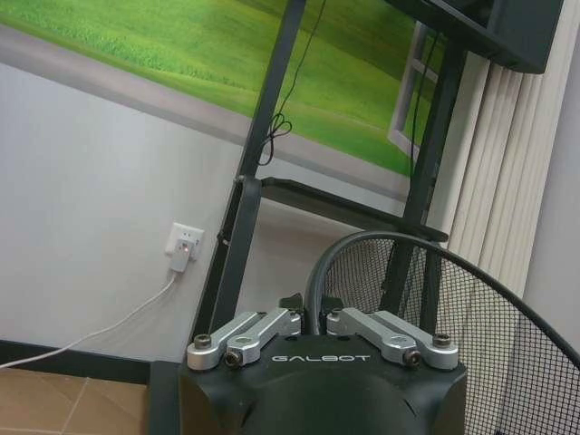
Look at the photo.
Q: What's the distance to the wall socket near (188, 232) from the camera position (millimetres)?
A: 953 mm
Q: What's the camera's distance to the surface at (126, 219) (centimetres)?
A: 91.1 cm
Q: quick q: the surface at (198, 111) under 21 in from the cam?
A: no
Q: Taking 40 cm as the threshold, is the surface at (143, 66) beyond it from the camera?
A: yes
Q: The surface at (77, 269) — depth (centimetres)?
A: 87.8 cm
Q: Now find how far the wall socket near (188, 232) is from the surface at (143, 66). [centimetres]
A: 44.1 cm
